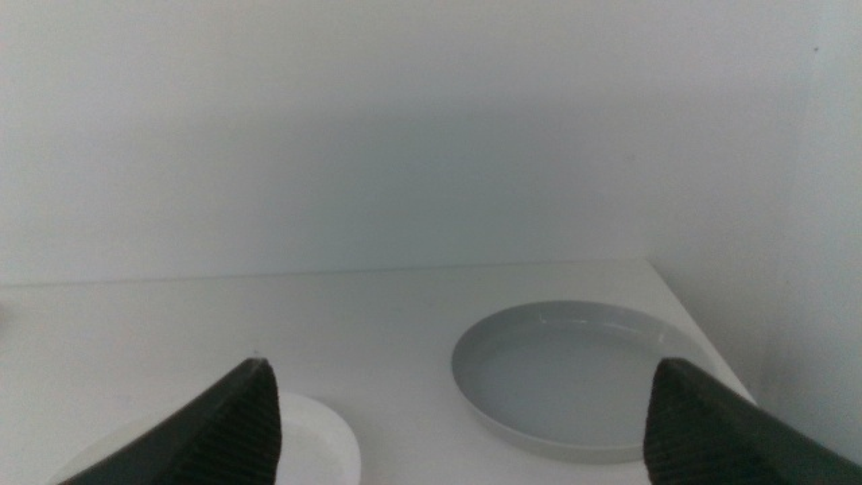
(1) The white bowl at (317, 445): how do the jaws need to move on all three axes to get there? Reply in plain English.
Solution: That's 8.0 centimetres to the left, 18.8 centimetres down and 22.7 centimetres forward.
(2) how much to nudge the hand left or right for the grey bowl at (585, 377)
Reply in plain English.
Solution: Just about 11.1 centimetres to the right.
